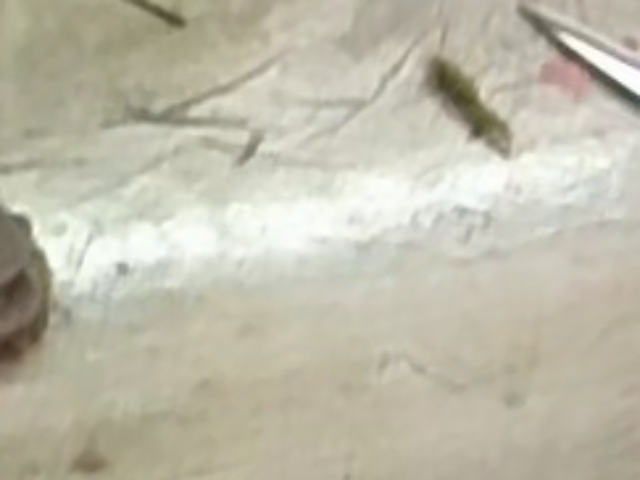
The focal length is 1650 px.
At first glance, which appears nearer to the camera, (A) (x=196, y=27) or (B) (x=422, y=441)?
(B) (x=422, y=441)

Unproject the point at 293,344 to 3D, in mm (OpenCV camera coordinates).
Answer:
(-9, 35, 556)

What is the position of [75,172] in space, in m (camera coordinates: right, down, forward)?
(-0.087, -0.024, 0.588)

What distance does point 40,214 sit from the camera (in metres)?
0.58

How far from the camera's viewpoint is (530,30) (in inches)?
25.40

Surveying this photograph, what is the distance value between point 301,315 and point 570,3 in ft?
0.60

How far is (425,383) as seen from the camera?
55.6cm

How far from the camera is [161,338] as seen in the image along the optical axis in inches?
21.83

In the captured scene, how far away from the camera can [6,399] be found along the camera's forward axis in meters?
0.54

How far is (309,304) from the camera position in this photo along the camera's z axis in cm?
56.6

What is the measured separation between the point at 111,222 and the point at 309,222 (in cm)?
6.9

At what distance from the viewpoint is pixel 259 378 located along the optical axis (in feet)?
1.80

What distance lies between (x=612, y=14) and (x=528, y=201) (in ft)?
0.33

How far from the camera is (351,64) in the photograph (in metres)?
0.63

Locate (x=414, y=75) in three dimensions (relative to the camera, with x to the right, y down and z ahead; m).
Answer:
(0.036, -0.062, 0.627)

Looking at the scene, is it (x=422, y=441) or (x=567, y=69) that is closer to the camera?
(x=422, y=441)

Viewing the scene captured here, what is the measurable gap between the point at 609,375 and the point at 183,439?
147mm

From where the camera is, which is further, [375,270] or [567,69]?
[567,69]

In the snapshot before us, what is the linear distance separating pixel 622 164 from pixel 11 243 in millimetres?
226

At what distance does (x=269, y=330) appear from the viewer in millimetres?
558

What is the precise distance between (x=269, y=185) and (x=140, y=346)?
0.08 meters
